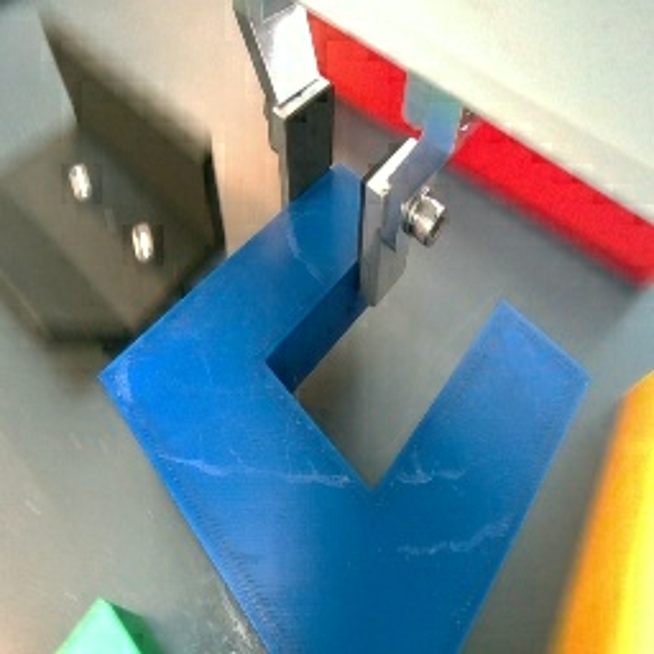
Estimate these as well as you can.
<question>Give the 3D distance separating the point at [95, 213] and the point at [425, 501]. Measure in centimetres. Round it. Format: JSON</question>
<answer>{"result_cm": 19}</answer>
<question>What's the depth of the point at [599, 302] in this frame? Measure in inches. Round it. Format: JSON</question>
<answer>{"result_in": 8}</answer>
